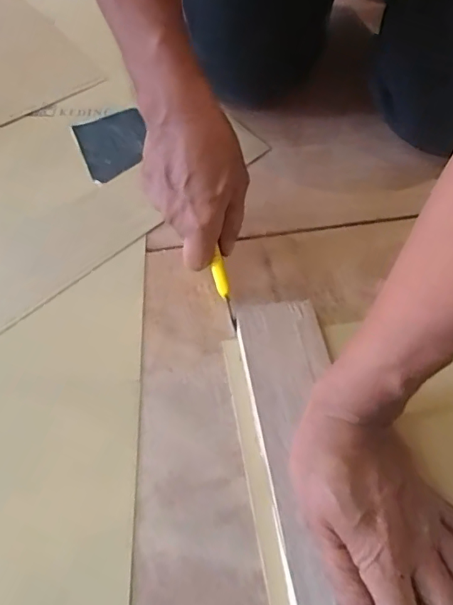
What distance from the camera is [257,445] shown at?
38.3 centimetres

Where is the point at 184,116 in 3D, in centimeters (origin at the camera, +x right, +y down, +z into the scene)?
(-3.1, -13.8, 34.7)

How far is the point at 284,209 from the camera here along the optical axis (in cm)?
50.0

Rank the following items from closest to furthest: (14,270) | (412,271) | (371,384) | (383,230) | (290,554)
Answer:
(412,271) → (371,384) → (290,554) → (14,270) → (383,230)

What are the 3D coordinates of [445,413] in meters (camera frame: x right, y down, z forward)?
(0.165, 0.077, 0.412)

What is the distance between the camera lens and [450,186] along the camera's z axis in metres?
0.24

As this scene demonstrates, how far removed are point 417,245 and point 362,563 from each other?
0.18m

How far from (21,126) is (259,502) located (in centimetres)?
44.0

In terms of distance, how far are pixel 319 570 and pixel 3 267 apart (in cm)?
32.8

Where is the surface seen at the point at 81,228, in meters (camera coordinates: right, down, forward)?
(-0.136, -0.072, 0.461)

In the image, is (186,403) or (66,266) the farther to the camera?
(66,266)

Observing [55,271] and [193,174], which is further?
[55,271]

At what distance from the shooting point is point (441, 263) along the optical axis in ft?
0.82

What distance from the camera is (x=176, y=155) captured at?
362mm

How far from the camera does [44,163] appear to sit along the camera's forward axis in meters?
0.50

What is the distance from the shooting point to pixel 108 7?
1.059ft

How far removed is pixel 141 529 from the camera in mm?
357

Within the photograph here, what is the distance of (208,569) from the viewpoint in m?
0.35

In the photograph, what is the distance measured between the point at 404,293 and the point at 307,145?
30.5cm

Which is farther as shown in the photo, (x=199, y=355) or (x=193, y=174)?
(x=199, y=355)

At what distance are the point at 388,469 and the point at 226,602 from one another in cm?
12.6

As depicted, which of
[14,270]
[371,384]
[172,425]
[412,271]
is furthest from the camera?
[14,270]
